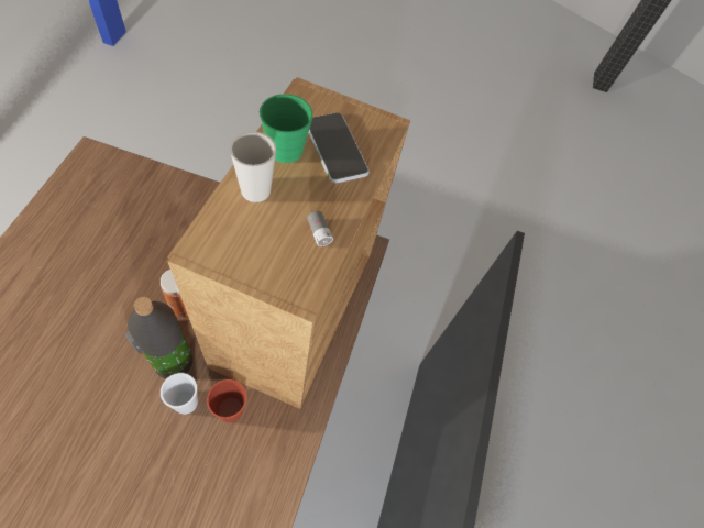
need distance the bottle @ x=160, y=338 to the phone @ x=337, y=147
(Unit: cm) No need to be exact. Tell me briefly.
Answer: Taking depth into account, the bottle @ x=160, y=338 and the phone @ x=337, y=147 are 49 cm apart.
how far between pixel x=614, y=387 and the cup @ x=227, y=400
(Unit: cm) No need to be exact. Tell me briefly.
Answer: Between pixel x=614, y=387 and the cup @ x=227, y=400, the distance is 175 cm.
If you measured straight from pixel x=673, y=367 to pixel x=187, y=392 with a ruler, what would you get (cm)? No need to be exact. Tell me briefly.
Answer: The distance of pixel x=673, y=367 from pixel x=187, y=392 is about 211 cm.
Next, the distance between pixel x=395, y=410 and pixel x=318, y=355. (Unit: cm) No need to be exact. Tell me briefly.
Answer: In the real scene, pixel x=395, y=410 and pixel x=318, y=355 are separated by 91 cm, point to point.
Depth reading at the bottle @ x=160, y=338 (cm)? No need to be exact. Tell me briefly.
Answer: In this image, the depth of the bottle @ x=160, y=338 is roughly 97 cm.
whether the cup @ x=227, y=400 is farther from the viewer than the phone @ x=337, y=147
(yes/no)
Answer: Yes.
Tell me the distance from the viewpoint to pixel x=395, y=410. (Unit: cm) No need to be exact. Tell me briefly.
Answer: Measured from the camera, pixel x=395, y=410 is 202 cm away.
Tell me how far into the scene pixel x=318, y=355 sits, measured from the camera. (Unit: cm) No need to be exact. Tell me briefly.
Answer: The camera is separated from pixel x=318, y=355 by 123 cm.
